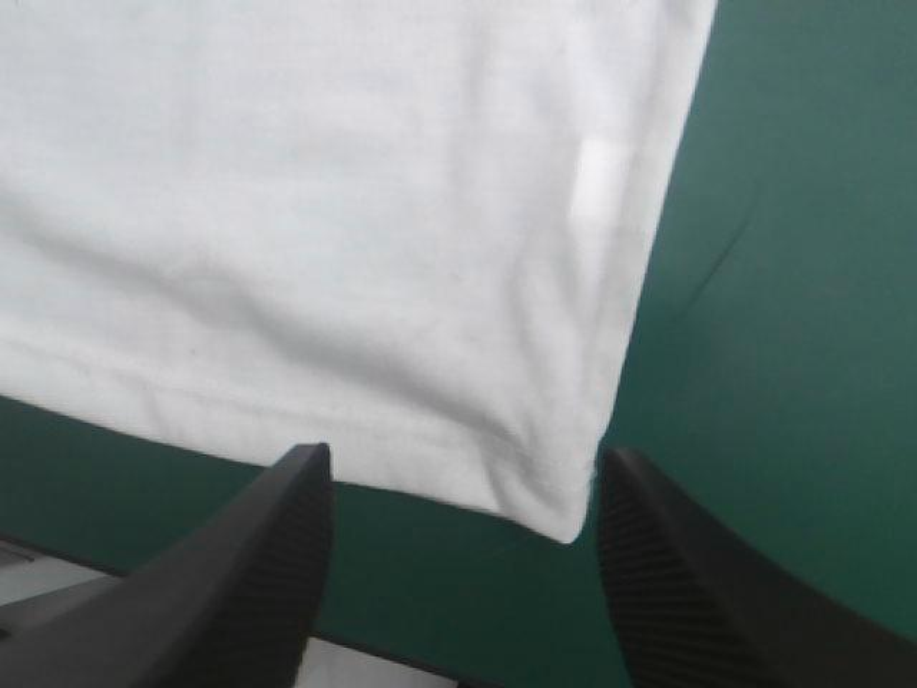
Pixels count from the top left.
The end effector points straight at the T-shirt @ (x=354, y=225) after shifting 3 centimetres to the left and 3 centimetres up.
Looking down the gripper's axis, the fingertips are behind the T-shirt by 8 centimetres.
